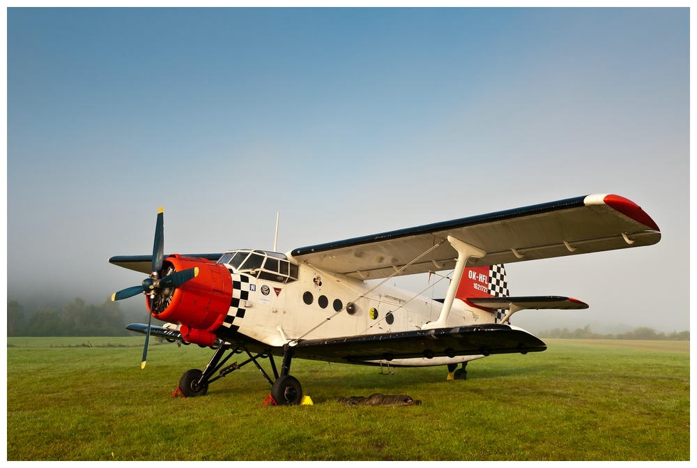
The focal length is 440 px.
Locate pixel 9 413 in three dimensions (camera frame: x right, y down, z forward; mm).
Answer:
(-5585, 2950, 7191)

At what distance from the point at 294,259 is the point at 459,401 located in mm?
4451

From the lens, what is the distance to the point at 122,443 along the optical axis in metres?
5.39

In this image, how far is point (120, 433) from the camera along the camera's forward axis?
588 centimetres

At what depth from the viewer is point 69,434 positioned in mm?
5777

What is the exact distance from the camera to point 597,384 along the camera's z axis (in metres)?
11.2

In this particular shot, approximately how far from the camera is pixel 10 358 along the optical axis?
1669cm

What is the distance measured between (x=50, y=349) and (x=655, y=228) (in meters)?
24.8

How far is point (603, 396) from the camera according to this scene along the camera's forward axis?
934cm

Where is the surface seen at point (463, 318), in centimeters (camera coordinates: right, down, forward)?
(346, 255, 1318)

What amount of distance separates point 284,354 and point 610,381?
8.99 meters

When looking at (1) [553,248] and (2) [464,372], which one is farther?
(2) [464,372]

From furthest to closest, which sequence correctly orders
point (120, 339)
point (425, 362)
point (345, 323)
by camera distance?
point (120, 339)
point (425, 362)
point (345, 323)

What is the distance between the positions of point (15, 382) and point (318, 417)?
869 cm

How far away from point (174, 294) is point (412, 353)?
4.66 metres

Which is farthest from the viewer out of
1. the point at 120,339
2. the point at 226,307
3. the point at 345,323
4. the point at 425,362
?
the point at 120,339

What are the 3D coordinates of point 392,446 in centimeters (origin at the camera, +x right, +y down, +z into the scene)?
(55, 262, 539)

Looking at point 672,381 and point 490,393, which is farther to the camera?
point 672,381

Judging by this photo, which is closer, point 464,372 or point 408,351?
point 408,351

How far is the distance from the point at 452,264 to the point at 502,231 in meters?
2.08

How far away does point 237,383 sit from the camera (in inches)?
448

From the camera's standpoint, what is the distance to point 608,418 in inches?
281

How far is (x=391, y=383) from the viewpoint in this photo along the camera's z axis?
11.4 meters
